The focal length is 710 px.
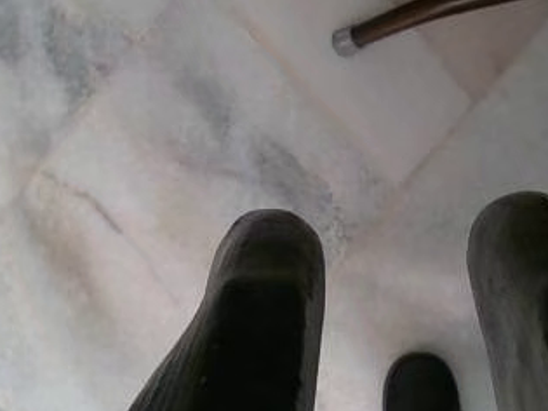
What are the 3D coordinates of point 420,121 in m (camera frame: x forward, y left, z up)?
(0.672, -0.141, 0.081)

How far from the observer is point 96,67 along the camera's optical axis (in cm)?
71.8

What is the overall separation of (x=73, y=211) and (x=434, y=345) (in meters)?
0.367

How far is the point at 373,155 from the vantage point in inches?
26.58

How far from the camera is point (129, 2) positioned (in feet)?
2.361

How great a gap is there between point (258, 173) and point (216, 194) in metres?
0.045

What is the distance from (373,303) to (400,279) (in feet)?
0.114

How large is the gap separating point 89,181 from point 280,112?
19.7 cm

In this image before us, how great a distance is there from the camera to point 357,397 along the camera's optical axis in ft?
2.160

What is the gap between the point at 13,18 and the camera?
734mm

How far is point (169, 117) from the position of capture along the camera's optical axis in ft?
2.309

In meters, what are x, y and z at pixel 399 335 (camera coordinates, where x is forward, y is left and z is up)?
(0.658, -0.118, -0.122)

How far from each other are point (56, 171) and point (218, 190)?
0.523ft

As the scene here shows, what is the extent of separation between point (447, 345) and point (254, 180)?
241 millimetres

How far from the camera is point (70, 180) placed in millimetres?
712

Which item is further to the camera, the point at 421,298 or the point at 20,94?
the point at 20,94

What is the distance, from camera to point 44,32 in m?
0.728

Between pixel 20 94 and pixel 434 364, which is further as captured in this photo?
pixel 20 94

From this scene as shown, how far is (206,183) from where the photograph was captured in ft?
2.277

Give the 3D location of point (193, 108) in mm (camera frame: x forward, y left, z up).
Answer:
(702, 75, 93)
